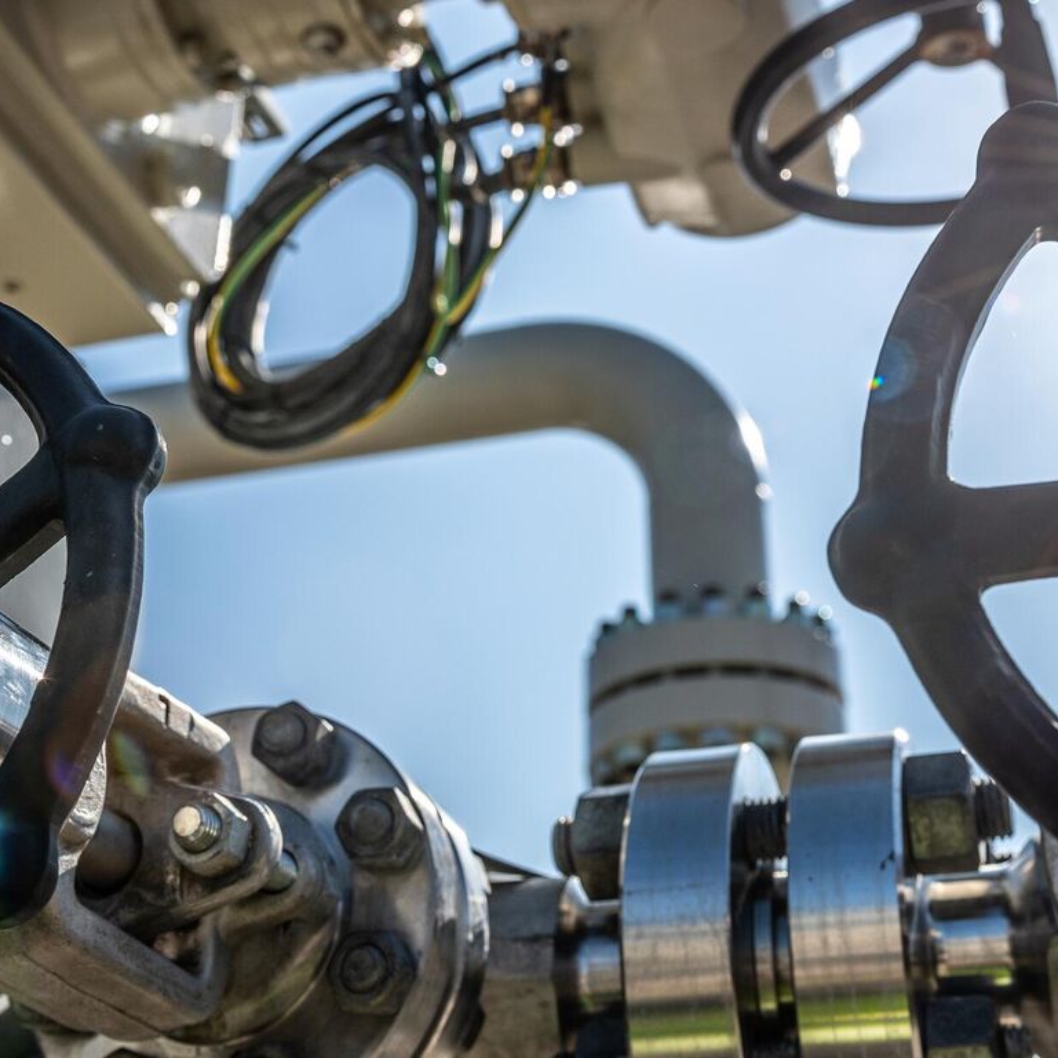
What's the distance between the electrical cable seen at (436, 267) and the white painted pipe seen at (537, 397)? 0.656 metres
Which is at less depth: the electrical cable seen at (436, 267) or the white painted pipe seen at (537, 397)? the electrical cable
